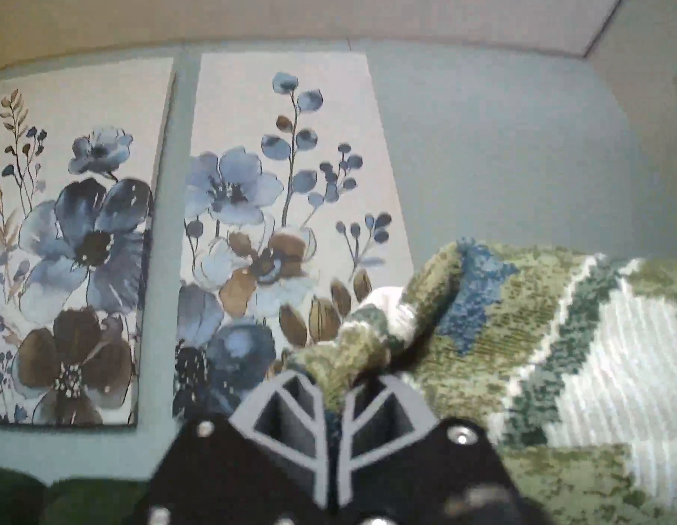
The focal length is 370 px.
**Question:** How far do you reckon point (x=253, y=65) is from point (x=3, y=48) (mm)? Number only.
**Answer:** 1054

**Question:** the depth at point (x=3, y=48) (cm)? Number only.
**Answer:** 114

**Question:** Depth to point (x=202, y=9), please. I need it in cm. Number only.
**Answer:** 121

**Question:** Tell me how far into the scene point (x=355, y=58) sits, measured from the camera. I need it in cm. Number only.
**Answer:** 142

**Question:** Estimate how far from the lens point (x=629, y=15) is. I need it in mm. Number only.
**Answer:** 1300

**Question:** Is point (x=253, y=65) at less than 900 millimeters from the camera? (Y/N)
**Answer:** N

